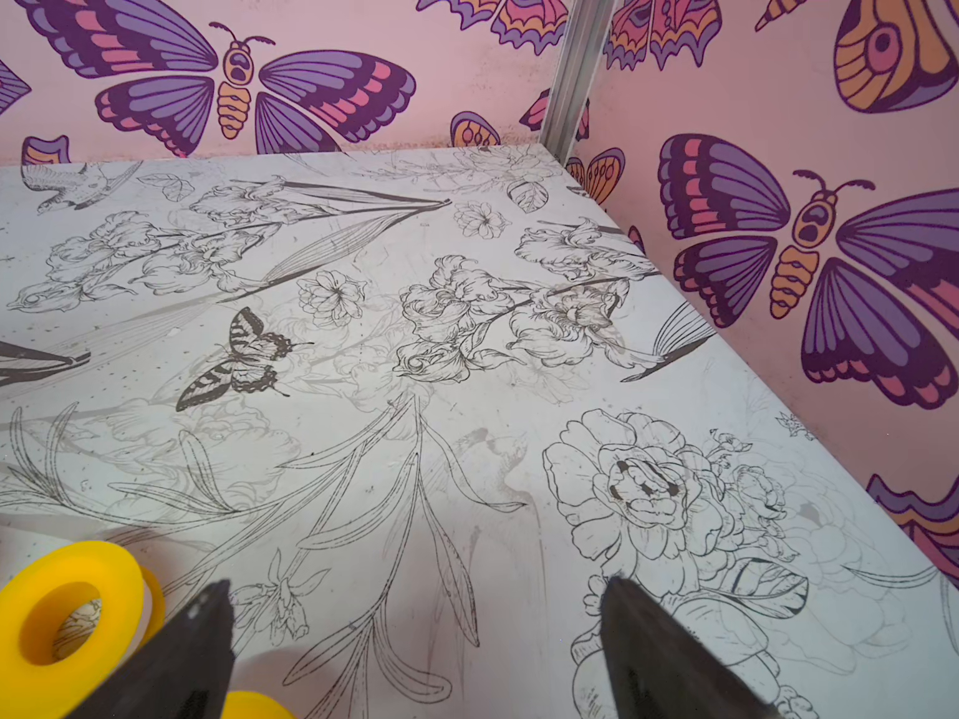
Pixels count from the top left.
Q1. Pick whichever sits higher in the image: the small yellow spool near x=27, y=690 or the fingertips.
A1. The fingertips

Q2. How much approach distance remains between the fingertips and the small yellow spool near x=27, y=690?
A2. 0.023 meters

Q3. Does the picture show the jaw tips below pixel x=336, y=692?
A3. No

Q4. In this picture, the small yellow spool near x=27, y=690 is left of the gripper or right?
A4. Left

